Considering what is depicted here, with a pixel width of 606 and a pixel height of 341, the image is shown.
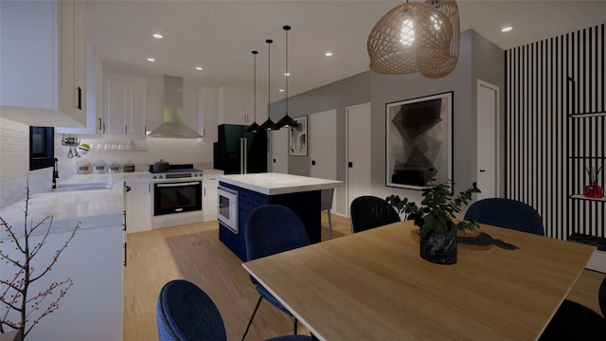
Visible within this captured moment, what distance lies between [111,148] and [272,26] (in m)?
3.40

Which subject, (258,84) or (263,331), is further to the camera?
(258,84)

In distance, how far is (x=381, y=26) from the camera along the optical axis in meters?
1.39

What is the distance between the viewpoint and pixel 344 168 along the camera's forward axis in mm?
4855

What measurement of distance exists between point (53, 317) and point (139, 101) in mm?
3716

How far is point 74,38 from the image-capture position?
1604 millimetres

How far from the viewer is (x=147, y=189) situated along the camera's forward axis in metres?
4.05

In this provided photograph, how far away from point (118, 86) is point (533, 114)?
5.73 metres

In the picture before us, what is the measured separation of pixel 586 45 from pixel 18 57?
4.62m

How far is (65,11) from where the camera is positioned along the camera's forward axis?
138cm

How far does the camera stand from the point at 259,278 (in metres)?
1.00

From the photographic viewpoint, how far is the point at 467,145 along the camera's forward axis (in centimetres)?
291

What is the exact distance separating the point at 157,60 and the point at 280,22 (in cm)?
207

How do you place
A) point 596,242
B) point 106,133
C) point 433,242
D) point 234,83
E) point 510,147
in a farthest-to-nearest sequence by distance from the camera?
point 234,83, point 106,133, point 510,147, point 596,242, point 433,242

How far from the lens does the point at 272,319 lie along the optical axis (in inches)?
77.1

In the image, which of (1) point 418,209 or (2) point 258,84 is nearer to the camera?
(1) point 418,209

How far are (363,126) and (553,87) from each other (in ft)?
7.81

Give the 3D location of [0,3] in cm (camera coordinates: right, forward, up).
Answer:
(-131, 115, 73)

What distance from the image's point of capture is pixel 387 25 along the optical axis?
1368 millimetres

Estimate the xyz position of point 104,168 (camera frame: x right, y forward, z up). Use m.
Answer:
(-3.19, 4.25, 0.04)

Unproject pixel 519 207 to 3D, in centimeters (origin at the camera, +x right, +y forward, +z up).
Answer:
(151, 185, -26)

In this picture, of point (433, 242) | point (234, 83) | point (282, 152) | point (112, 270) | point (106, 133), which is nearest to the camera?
point (433, 242)

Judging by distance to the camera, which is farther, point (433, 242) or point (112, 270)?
point (112, 270)
